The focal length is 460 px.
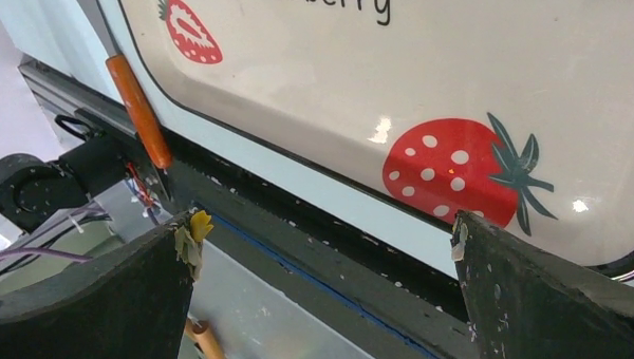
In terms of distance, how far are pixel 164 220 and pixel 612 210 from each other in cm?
55.1

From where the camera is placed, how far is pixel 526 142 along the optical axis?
0.604 ft

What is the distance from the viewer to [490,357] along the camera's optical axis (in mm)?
115

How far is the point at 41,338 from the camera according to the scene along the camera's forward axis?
6.8 cm

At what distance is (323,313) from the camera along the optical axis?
1.386 ft

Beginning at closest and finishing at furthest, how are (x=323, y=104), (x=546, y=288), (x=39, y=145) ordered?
(x=546, y=288) → (x=323, y=104) → (x=39, y=145)

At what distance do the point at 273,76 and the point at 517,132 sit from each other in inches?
5.93

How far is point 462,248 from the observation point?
0.455 ft

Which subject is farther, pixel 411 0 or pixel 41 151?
pixel 41 151

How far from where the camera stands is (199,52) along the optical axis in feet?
1.056

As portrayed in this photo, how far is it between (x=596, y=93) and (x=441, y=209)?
0.093 metres

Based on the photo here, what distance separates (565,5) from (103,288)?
15.7cm

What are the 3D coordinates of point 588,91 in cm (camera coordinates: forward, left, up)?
(15.6, -9.6, 3.1)

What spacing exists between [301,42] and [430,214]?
0.374ft

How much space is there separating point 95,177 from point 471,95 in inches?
18.74

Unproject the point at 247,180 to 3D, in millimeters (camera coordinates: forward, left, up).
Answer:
(410, 62, 0)

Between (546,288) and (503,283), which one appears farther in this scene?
(503,283)

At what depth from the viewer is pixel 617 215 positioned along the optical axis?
17.3cm

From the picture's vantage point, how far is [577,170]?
0.176 metres

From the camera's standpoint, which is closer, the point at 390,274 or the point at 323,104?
the point at 323,104

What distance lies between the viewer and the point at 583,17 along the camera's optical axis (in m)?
0.144

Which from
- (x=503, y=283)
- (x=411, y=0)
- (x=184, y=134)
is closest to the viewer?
(x=503, y=283)

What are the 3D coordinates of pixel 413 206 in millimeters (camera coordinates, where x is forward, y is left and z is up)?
(237, -50, -14)
